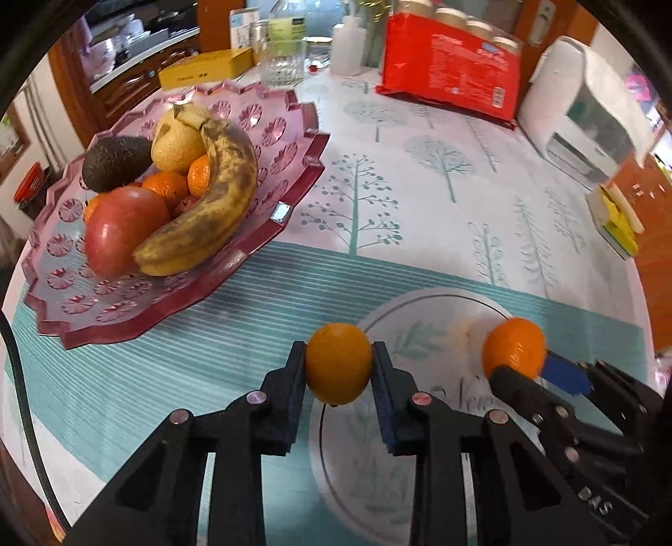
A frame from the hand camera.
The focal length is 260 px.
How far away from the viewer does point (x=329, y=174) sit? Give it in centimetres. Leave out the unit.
23.1
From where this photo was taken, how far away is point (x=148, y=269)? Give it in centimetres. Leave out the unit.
11.4
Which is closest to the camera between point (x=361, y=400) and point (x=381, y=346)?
point (x=381, y=346)
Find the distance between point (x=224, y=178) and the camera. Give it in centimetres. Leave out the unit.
14.6
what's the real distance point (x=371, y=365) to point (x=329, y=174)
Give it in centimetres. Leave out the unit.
18.7
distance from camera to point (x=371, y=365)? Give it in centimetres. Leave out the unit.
10.9
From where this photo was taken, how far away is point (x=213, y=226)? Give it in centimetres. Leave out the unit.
13.4
